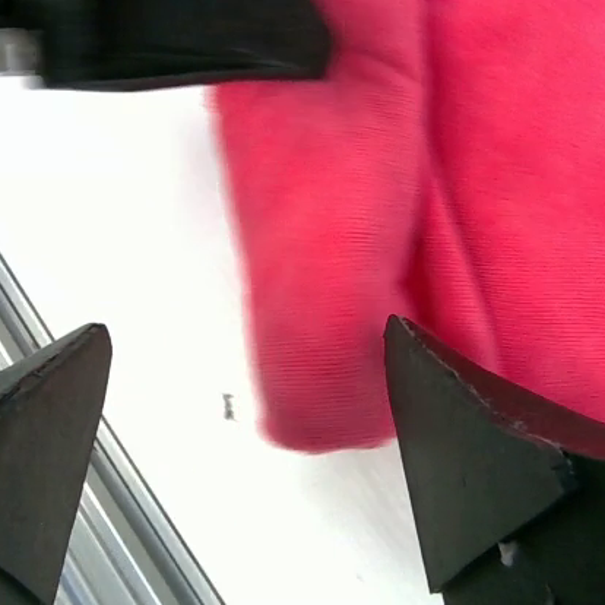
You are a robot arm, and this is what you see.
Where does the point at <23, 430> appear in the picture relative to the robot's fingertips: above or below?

Below.

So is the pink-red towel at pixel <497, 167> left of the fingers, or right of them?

Right.

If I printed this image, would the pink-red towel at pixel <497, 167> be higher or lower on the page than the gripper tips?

Higher.

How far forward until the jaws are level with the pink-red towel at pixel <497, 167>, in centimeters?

Around 4.8 cm.

